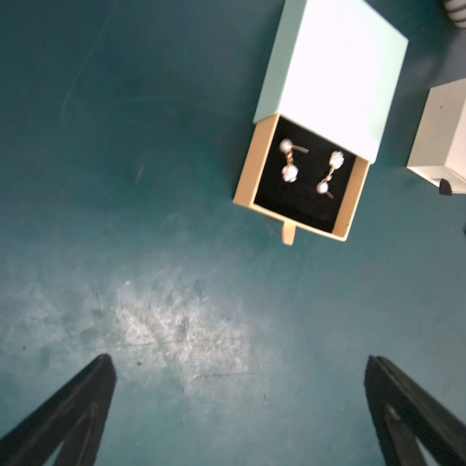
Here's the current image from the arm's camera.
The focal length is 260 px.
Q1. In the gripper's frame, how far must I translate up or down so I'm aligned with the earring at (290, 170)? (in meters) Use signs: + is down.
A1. -0.041

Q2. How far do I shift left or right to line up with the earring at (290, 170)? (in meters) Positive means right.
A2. +0.032

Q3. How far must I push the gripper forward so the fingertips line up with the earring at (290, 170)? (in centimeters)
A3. 11.0

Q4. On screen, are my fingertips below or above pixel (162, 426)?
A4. above

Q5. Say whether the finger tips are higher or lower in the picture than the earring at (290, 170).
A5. lower

